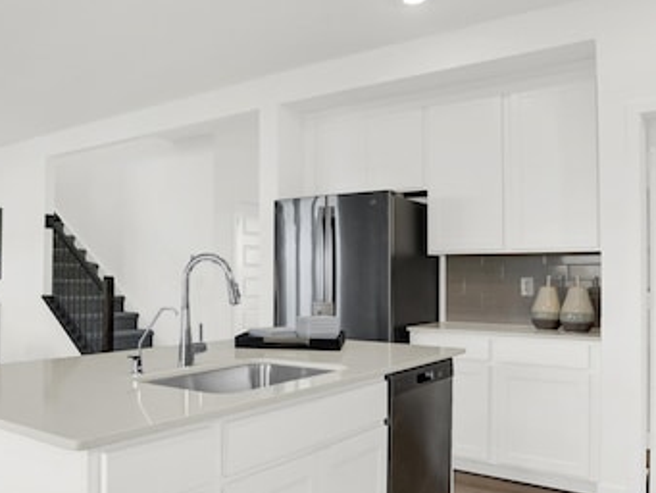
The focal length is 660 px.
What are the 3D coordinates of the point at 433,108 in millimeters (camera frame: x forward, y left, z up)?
(4582, -667, 900)

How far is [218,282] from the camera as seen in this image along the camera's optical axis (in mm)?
7082

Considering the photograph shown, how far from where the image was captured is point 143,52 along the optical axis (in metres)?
4.33

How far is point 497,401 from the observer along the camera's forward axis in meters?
4.07

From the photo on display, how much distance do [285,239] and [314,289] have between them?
432 mm

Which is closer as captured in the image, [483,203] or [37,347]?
[483,203]

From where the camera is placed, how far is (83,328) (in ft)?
22.5

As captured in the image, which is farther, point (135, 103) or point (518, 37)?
point (135, 103)

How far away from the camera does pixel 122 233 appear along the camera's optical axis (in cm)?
811

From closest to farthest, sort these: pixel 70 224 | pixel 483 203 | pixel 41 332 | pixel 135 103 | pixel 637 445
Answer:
1. pixel 637 445
2. pixel 483 203
3. pixel 135 103
4. pixel 41 332
5. pixel 70 224

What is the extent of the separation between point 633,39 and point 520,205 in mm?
1052

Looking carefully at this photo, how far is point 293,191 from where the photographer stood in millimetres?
4923

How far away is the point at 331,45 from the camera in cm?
436

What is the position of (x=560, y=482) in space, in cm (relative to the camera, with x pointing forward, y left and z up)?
(395, -128, -133)

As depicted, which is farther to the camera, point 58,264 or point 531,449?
point 58,264

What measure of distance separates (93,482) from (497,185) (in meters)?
3.52

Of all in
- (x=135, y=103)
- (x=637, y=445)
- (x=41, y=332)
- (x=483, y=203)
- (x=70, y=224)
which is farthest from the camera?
(x=70, y=224)

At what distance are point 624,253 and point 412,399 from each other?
1.71 m

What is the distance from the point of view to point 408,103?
4.76 metres

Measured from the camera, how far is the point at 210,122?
535 centimetres

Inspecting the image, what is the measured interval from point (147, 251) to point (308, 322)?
5350mm

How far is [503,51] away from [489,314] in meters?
1.72

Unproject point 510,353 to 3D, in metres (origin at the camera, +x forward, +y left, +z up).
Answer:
(4.05, -1.03, -0.62)
